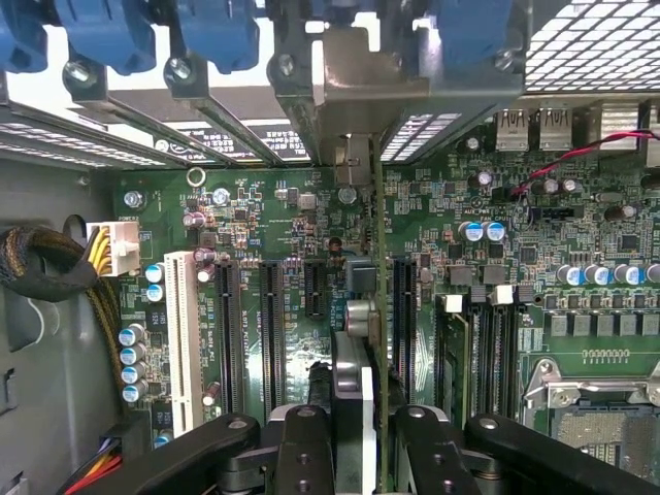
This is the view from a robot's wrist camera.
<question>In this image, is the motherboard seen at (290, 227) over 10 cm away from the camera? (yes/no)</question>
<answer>yes</answer>
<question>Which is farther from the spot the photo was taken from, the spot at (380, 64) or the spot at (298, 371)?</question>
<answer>the spot at (298, 371)</answer>
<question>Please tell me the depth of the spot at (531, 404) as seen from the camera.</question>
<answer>19.1 cm</answer>
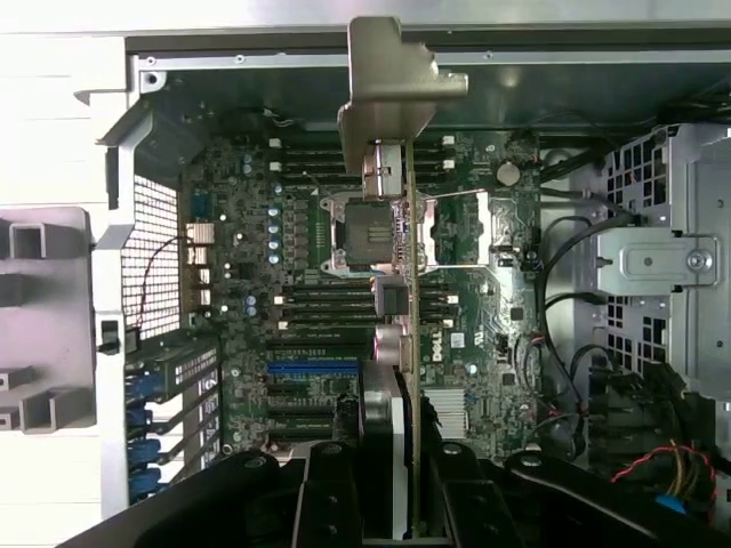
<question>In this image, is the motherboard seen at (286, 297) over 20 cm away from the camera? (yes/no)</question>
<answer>yes</answer>
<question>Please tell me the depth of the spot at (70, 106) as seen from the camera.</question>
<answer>41.8 cm</answer>
